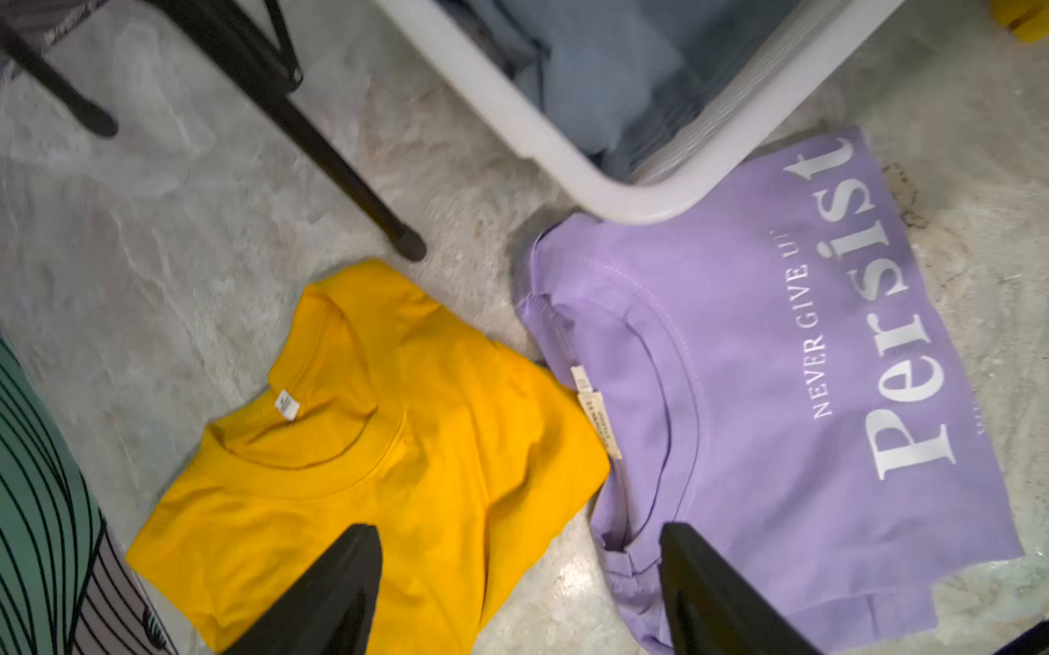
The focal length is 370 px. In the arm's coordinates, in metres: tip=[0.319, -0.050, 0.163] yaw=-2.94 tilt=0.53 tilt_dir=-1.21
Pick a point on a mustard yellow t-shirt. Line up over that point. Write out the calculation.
Mustard yellow t-shirt: pixel (438, 442)
Going straight down, the gripper lands at: (539, 429)
Offset right in the picture: about -0.061 m
Offset up in the picture: about -0.008 m
Picture right, in the arm's axes = (cos(yaw), sin(yaw)) = (cos(-2.94), sin(-2.94)) = (-0.980, -0.200)
Picture up, in the arm's axes = (-sin(yaw), cos(yaw)) = (0.200, -0.980)
Move = offset right * picture right + offset up * picture up = -0.061 * (-0.980, -0.200) + (-0.008) * (0.200, -0.980) = (0.058, 0.020) m
Target = tip + move = (0.319, -0.050) + (0.058, 0.020) = (0.377, -0.030) m
Distance to move = sqrt(0.058^2 + 0.020^2) = 0.061 m
Already lined up (within 0.02 m)? 0.061 >= 0.02, so no
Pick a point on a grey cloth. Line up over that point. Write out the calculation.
Grey cloth: pixel (620, 66)
Going straight down, the gripper lands at: (539, 429)
Offset right in the picture: about 0.044 m
Offset up in the picture: about 0.179 m
Picture right, in the arm's axes = (cos(yaw), sin(yaw)) = (cos(-2.94), sin(-2.94)) = (-0.980, -0.200)
Picture up, in the arm's axes = (-sin(yaw), cos(yaw)) = (0.200, -0.980)
Move = offset right * picture right + offset up * picture up = 0.044 * (-0.980, -0.200) + 0.179 * (0.200, -0.980) = (-0.007, -0.184) m
Target = tip + move = (0.319, -0.050) + (-0.007, -0.184) = (0.312, -0.234) m
Distance to move = sqrt((-0.007)^2 + (-0.184)^2) = 0.184 m
Already lined up (within 0.02 m)? 0.184 >= 0.02, so no
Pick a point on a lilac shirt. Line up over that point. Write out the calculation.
Lilac shirt: pixel (748, 321)
Going straight down, the gripper lands at: (539, 429)
Offset right in the picture: about 0.136 m
Offset up in the picture: about 0.062 m
Picture right, in the arm's axes = (cos(yaw), sin(yaw)) = (cos(-2.94), sin(-2.94)) = (-0.980, -0.200)
Picture up, in the arm's axes = (-sin(yaw), cos(yaw)) = (0.200, -0.980)
Move = offset right * picture right + offset up * picture up = 0.136 * (-0.980, -0.200) + 0.062 * (0.200, -0.980) = (-0.121, -0.088) m
Target = tip + move = (0.319, -0.050) + (-0.121, -0.088) = (0.198, -0.138) m
Distance to move = sqrt((-0.121)^2 + (-0.088)^2) = 0.150 m
Already lined up (within 0.02 m)? 0.150 >= 0.02, so no
